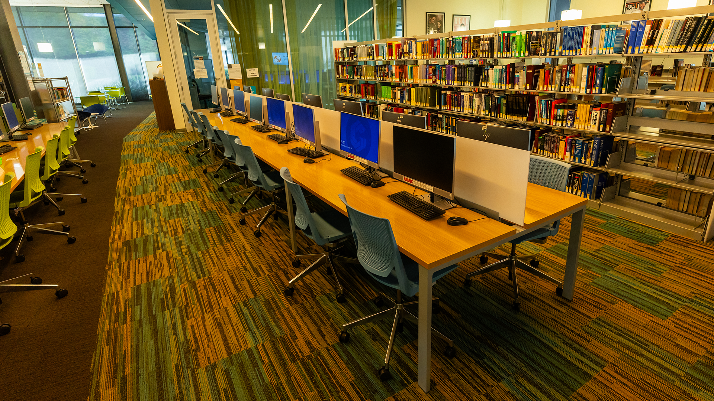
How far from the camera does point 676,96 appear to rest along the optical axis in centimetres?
319

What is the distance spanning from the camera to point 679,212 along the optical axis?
11.5 feet

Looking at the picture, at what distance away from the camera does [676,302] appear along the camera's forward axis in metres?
2.50

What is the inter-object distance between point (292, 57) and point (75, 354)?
7622 millimetres

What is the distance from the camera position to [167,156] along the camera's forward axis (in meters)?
6.91

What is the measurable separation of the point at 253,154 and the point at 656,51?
11.9 ft

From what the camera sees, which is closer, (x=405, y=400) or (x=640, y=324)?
(x=405, y=400)

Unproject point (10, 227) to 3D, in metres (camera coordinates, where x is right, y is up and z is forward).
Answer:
(-2.61, -0.21, 2.81)

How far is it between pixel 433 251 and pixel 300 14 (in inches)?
323

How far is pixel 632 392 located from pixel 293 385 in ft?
5.68

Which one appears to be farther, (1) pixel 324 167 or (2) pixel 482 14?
(2) pixel 482 14

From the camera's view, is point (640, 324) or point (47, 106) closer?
point (640, 324)

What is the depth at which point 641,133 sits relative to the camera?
3564 millimetres

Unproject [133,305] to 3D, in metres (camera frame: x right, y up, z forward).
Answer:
(-1.63, -0.77, 2.73)

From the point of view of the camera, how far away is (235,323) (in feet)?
8.20

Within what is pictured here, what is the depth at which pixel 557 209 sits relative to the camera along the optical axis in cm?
220

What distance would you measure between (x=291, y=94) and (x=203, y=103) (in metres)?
2.17

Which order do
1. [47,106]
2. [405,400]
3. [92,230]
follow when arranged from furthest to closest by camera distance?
[47,106] > [92,230] > [405,400]

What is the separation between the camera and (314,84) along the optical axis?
8.82 m

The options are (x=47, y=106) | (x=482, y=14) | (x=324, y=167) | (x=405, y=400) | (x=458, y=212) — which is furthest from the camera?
(x=482, y=14)

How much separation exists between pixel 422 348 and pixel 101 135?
10344 millimetres

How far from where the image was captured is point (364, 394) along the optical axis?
6.31ft

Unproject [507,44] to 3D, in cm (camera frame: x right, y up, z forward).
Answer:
(181, 188, 447)
